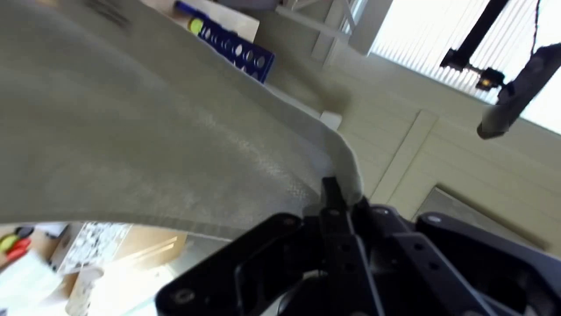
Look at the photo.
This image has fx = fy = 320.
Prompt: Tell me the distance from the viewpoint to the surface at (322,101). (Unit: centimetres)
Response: It's 174.8 centimetres away.

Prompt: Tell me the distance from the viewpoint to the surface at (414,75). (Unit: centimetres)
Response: It's 151.0 centimetres away.

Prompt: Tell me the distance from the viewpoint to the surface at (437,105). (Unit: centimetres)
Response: It's 149.9 centimetres away.

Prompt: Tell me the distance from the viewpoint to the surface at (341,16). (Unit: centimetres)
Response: It's 159.5 centimetres away.

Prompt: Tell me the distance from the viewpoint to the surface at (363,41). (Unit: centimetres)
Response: It's 143.1 centimetres away.

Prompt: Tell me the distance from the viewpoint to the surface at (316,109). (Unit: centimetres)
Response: It's 177.2 centimetres away.

